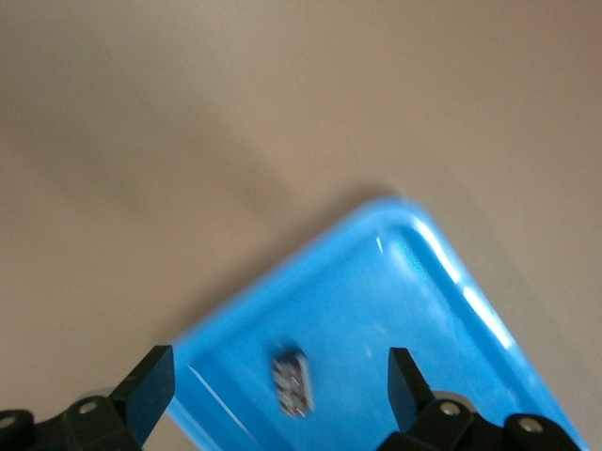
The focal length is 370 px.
the capacitor seen at [292, 381] estimated length: 6.2cm
the capacitor seen at [292, 381] grasp width: 3.1cm
depth at the capacitor seen at [292, 381]: 31.2cm
